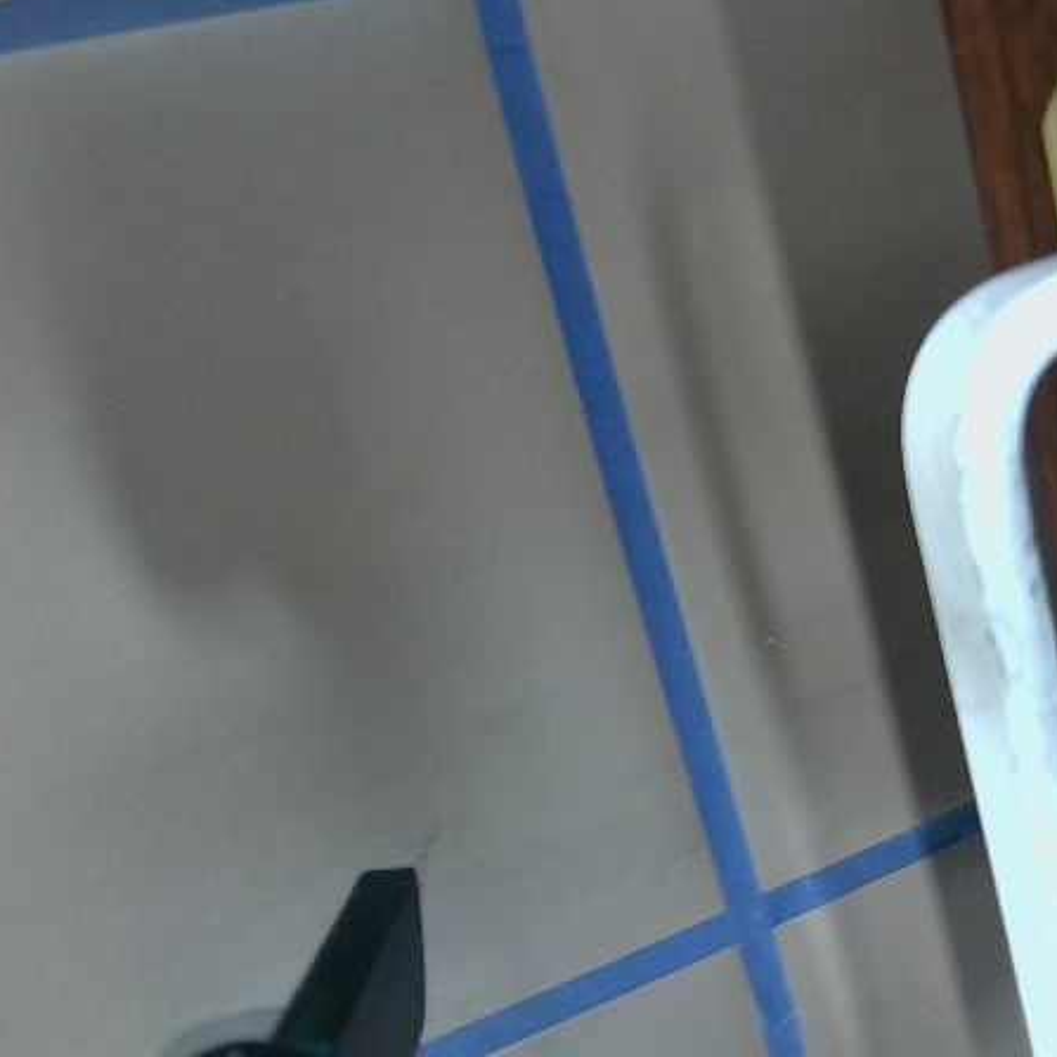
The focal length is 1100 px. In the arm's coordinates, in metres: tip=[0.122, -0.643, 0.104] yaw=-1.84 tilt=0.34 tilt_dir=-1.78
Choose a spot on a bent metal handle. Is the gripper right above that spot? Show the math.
Bent metal handle: at (1006, 630)
Going straight down, the gripper lands at: (570, 699)
Error right in the image ~ 0.018 m
Error up in the image ~ 0.043 m
Image right, in the arm's axes = (cos(yaw), sin(yaw)) = (cos(-1.84), sin(-1.84)) = (-0.266, -0.964)
Image up, in the arm's axes = (-sin(yaw), cos(yaw)) = (0.964, -0.266)
Move = error right * image right + error up * image up = 0.018 * (-0.266, -0.964) + 0.043 * (0.964, -0.266) = (0.037, -0.029) m
New position = tip + move = (0.122, -0.643) + (0.037, -0.029) = (0.159, -0.672) m
Distance to move = sqrt(0.037**2 + (-0.029)**2) = 0.047 m
Lined up (within 0.02 m)? 0.047 >= 0.02, so no
